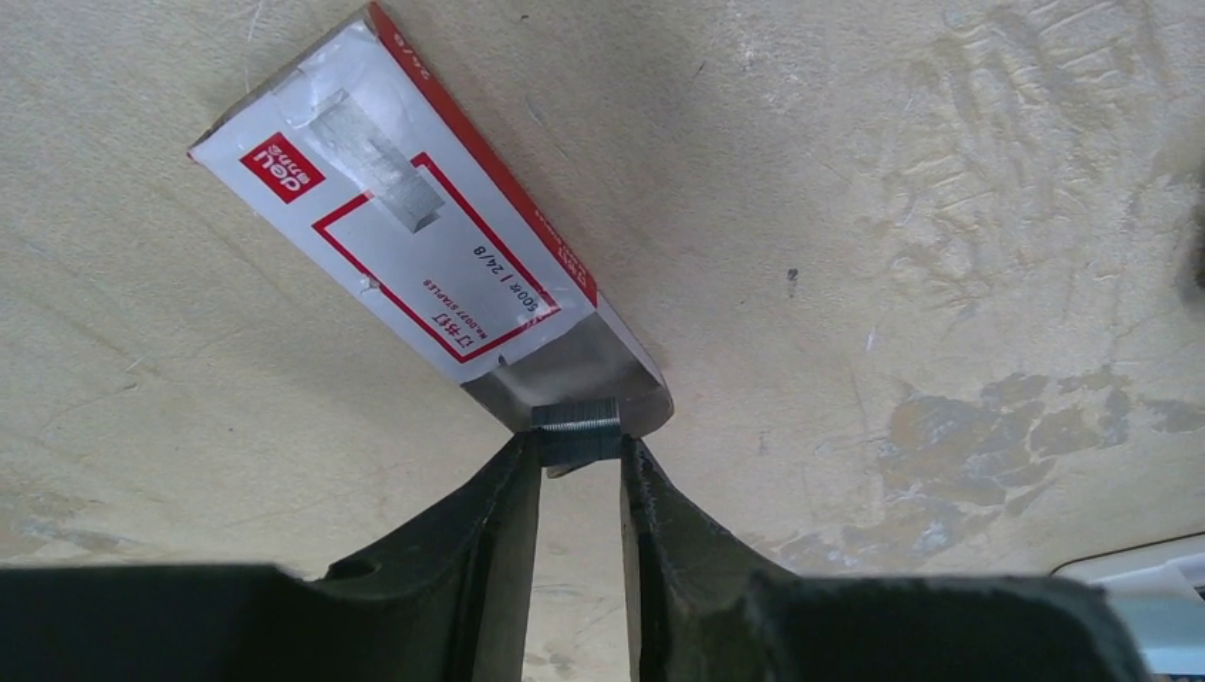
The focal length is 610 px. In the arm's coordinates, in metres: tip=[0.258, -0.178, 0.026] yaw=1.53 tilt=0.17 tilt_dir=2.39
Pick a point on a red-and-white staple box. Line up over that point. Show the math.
Red-and-white staple box: at (412, 229)
Where the gripper would land: (579, 446)
Error right in the picture ≈ -0.028 m
Error up in the picture ≈ 0.058 m
Picture right, in the arm's axes = (cos(yaw), sin(yaw)) = (cos(1.53), sin(1.53)) = (0.041, 0.999)
Picture up, in the arm's axes = (-sin(yaw), cos(yaw)) = (-0.999, 0.041)
Move = error right × picture right + error up × picture up = -0.028 × (0.041, 0.999) + 0.058 × (-0.999, 0.041) = (-0.059, -0.026) m
Goal = tip + move = (0.258, -0.178) + (-0.059, -0.026) = (0.199, -0.204) m
Distance to move = √((-0.059)² + (-0.026)²) = 0.064 m
Lined up to begin with (within 0.02 m)? 0.064 ≥ 0.02, so no
